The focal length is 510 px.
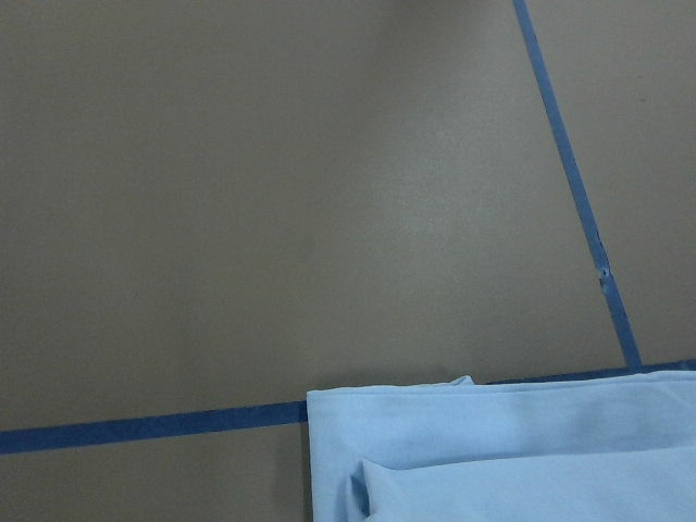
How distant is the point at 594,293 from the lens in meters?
0.29

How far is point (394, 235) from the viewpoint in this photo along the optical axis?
0.29 meters

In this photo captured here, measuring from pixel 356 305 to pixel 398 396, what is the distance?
52mm

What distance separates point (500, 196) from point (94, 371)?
0.801 feet

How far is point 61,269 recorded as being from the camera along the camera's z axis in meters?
0.26

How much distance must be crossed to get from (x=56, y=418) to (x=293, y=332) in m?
0.12

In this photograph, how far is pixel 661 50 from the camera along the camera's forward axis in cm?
37.8

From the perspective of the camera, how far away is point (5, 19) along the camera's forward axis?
0.30 metres

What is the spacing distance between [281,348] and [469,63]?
0.761ft

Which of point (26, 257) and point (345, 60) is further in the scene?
point (345, 60)

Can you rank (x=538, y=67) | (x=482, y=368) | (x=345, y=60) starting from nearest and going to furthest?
(x=482, y=368) → (x=345, y=60) → (x=538, y=67)

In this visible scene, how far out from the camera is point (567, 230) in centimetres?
30.9

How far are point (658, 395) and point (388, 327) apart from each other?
0.15 meters

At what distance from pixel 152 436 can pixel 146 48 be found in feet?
0.75

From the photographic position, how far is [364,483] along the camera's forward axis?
238mm

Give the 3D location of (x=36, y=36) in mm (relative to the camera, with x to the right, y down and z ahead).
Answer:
(-188, -137, 303)

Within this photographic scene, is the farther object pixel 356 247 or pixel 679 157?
pixel 679 157

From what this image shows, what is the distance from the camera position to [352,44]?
336 millimetres

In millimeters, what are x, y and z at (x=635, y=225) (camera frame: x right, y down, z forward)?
(180, -24, 317)

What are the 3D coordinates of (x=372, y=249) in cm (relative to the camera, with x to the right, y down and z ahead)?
(1.3, -0.8, 28.4)

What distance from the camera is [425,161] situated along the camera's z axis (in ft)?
1.02

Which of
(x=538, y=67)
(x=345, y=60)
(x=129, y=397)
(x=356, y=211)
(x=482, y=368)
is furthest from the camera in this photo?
(x=538, y=67)

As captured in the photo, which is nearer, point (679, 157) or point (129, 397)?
point (129, 397)
